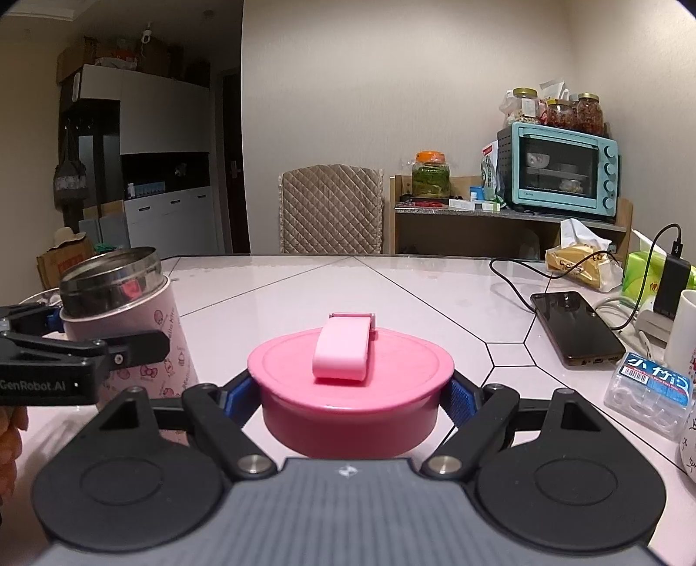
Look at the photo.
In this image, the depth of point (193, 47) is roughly 2.01m.
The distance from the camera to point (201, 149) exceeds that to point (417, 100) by 1.49m.
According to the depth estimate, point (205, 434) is 0.07m from the camera.
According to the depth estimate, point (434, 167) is 1.08m from the camera.
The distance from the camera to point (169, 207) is 2.30m.
